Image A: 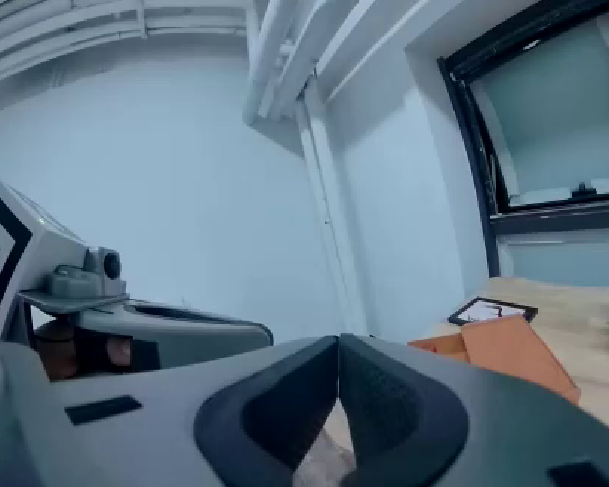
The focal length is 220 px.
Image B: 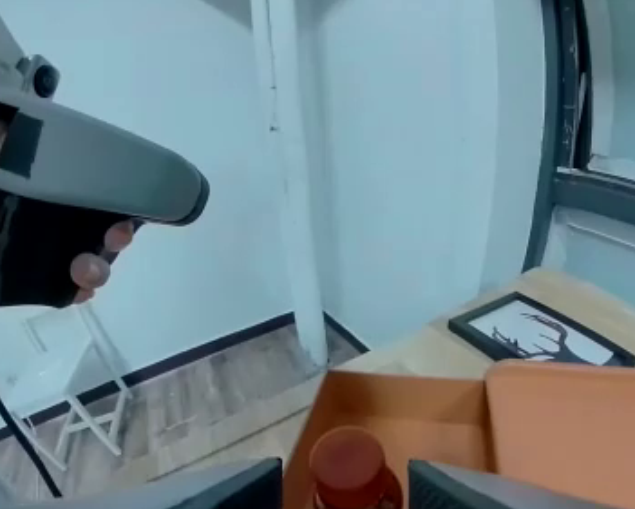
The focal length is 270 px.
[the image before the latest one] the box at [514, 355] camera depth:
0.26 m
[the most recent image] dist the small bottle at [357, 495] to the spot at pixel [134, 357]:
1.68 m
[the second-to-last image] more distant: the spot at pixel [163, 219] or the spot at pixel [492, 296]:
the spot at pixel [163, 219]
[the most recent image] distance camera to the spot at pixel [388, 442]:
0.18 m
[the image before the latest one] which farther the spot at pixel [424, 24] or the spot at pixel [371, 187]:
the spot at pixel [371, 187]
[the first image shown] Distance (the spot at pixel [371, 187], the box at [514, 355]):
1.15 m
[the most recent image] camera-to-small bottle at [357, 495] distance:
0.07 m
